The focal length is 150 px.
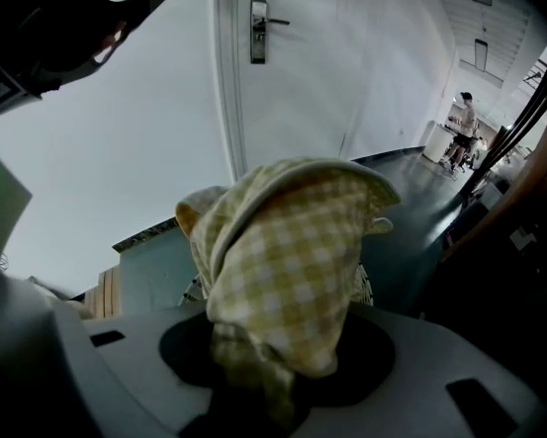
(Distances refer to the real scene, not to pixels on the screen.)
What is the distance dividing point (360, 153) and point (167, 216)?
183.0 cm

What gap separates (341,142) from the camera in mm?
1151

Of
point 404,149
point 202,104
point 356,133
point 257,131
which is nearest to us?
point 202,104

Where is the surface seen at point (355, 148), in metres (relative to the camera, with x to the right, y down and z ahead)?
(0.811, -0.706, 1.290)

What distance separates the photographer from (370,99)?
0.92 metres

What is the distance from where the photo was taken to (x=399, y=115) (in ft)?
3.99

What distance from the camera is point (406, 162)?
1688 mm

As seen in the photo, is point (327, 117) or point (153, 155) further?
point (327, 117)

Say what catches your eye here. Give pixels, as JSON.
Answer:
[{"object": "checked cloth", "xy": [288, 263]}]

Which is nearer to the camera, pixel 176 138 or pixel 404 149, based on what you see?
pixel 176 138

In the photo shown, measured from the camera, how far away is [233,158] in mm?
814

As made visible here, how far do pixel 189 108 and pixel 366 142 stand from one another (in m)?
1.58

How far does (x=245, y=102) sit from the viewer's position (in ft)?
2.08

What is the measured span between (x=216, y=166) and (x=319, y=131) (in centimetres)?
76.3

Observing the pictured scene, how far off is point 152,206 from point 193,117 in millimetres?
553

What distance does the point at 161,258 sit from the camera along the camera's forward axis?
0.70 m

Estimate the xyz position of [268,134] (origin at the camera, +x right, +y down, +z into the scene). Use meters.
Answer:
(-0.032, -0.504, 0.826)

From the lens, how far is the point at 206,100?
54.7 cm
